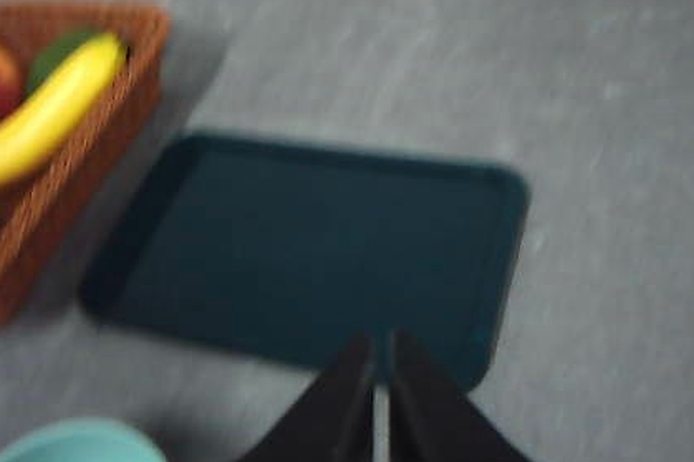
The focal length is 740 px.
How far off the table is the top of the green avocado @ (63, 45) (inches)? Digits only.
2.6

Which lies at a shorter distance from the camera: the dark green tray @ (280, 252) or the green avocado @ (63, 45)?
dark green tray

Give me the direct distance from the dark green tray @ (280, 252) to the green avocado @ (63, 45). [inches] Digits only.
9.4

